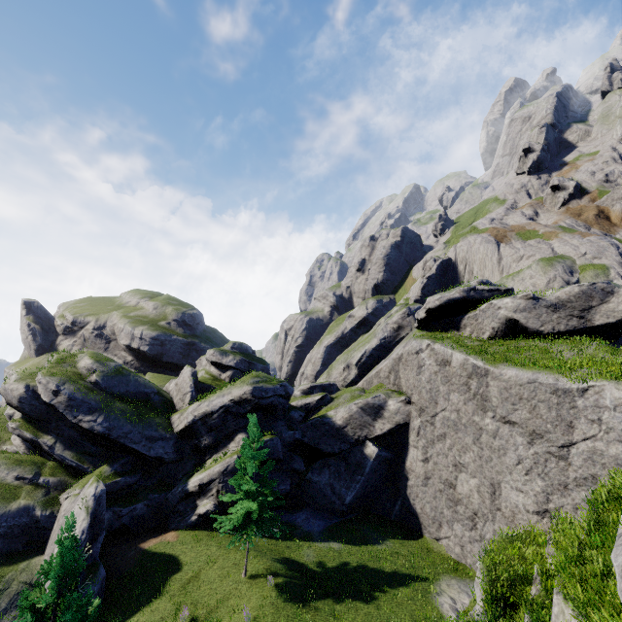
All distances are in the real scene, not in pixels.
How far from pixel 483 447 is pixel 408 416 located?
9065 millimetres

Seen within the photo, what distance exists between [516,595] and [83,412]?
3384 cm

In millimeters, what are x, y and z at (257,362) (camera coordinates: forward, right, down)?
(41969, -7279, 6885)

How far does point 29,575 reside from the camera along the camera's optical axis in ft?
73.5

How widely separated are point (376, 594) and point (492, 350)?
20.1m

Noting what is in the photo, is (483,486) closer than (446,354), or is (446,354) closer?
(483,486)

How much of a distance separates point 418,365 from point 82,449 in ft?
110

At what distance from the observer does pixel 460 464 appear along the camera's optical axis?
25562 millimetres

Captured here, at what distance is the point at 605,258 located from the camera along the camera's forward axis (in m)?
40.9

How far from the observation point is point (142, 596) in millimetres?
21109

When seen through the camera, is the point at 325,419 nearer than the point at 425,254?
Yes

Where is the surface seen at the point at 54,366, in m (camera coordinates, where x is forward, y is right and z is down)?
(31.09, -25.60, 5.59)

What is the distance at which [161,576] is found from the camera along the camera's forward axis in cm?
2242

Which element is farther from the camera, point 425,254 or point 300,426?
point 425,254

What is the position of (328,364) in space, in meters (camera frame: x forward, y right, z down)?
(64.69, 3.54, 11.22)

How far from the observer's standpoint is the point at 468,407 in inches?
985

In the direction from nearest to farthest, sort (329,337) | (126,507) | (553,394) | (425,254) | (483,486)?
(553,394), (483,486), (126,507), (329,337), (425,254)

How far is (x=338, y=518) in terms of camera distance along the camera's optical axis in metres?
30.9

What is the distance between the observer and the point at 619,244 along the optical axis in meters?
42.2

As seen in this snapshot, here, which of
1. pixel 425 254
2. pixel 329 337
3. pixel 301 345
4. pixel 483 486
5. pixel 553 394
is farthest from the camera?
pixel 425 254

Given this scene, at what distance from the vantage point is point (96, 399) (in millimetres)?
29375

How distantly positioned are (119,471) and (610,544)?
34.1 metres

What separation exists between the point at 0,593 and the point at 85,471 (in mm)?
8731
